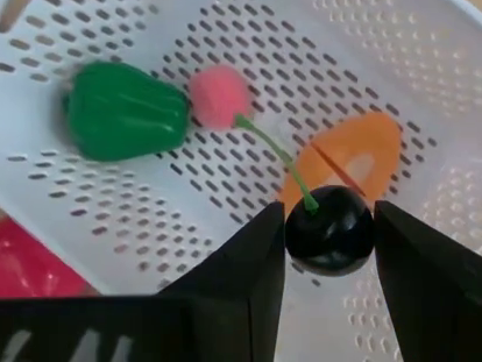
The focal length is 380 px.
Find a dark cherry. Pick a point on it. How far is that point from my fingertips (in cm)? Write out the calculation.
Where the fingertips would meet: at (335, 217), depth ≈ 10.9 cm
Dark cherry: at (331, 232), depth ≈ 10.0 cm
Forward = object depth − fingertip depth = 10.0 − 10.9 = -0.9 cm
Right of the fingertips ≈ -0.2 cm
Down from the fingertips ≈ 0.2 cm
Total distance = √(forward² + right² + down²) = √((-0.9)² + (-0.2)² + 0.2²) = 0.9 cm
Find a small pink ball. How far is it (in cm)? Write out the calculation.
Pixel: (219, 93)
Edges: (213, 67), (227, 128)
Apparent size = √((227 − 213)² + (128 − 67)²) = 63 px
Real size ≈ 3.2 cm
Distance from the camera = focal length × real size ÷ apparent size = 380 × 3.2 ÷ 63 = 19.3 cm
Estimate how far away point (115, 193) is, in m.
0.18
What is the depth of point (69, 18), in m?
0.16
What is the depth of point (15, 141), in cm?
15.3
